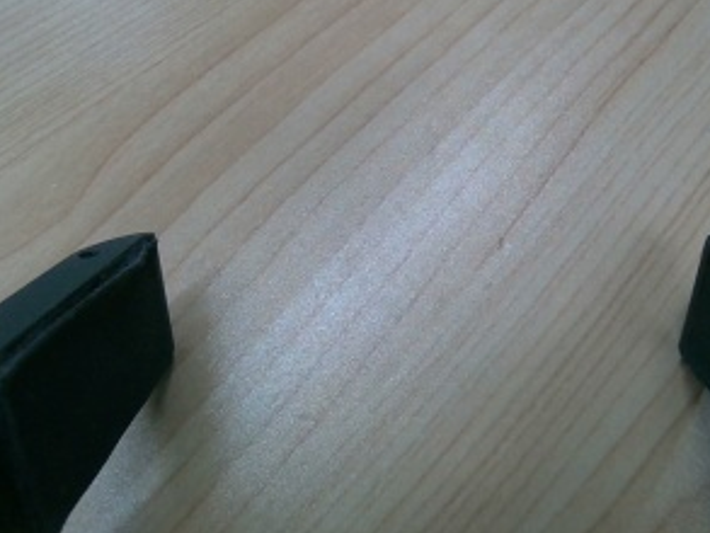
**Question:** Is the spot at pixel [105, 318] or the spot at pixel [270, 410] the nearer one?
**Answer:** The spot at pixel [105, 318] is closer to the camera.

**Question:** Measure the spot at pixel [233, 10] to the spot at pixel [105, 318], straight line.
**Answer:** Best guess: 9.0 cm.

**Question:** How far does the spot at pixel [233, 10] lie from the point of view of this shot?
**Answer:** I'd estimate 13.0 cm.

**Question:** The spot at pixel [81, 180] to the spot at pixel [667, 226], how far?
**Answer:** About 12.2 cm.

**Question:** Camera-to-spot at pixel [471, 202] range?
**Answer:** Maybe 10.8 cm.

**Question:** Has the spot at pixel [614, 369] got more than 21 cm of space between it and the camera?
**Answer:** No.

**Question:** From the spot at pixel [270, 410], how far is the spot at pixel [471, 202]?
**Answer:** Somewhere around 5.7 cm.

